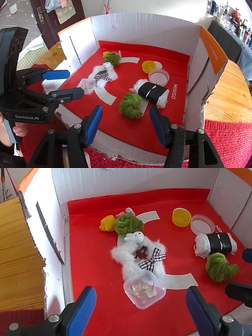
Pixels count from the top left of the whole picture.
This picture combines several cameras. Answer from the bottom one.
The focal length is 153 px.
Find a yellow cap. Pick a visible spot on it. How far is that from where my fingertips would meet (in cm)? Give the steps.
Where the fingertips would meet: pixel (140, 287), depth ≈ 13.1 cm
Yellow cap: pixel (181, 217), depth ≈ 23.0 cm
Forward = object depth - fingertip depth = 23.0 - 13.1 = 9.9 cm
Right of the fingertips ≈ 6.3 cm
Down from the fingertips ≈ -8.2 cm
Straight-line distance = √(forward² + right² + down²) = √(9.9² + 6.3² + (-8.2)²) = 14.3 cm
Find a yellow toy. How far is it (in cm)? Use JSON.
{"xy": [107, 223], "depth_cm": 19.4}
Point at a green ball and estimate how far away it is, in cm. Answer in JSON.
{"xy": [221, 266], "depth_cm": 15.7}
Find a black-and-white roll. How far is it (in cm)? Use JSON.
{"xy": [215, 243], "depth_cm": 18.3}
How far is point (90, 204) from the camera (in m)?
0.212
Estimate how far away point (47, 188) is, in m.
0.137
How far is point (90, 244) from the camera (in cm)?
18.7
